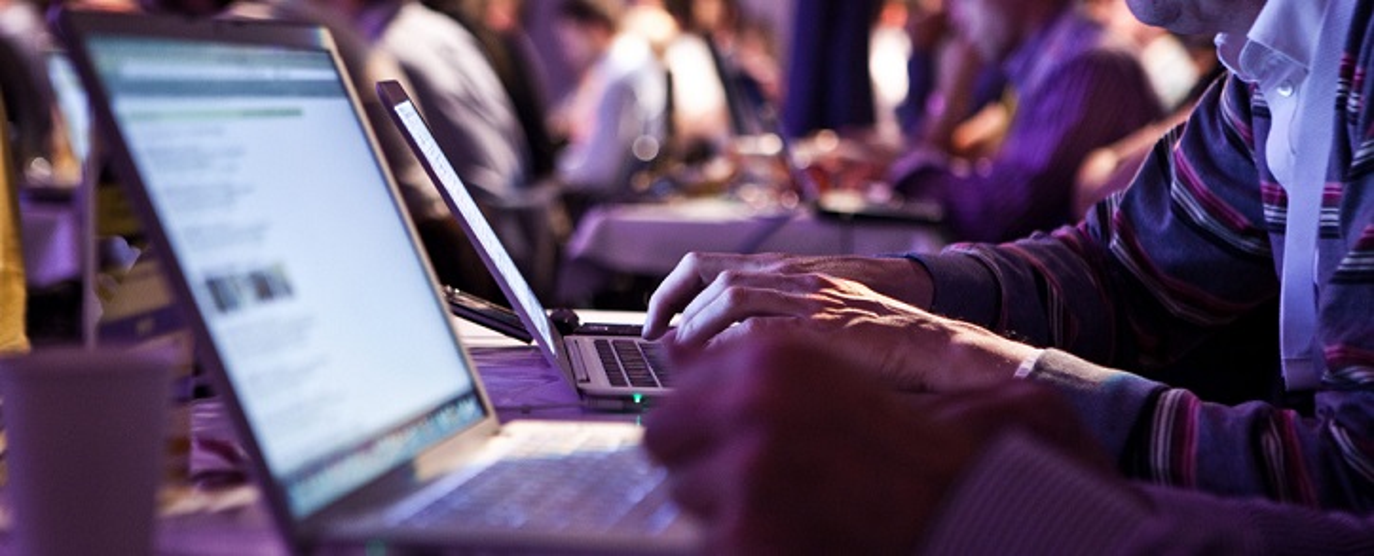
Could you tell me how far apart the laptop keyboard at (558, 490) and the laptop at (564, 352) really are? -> 45 centimeters
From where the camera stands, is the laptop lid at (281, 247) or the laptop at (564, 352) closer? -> the laptop lid
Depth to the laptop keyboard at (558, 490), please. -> 99 centimeters
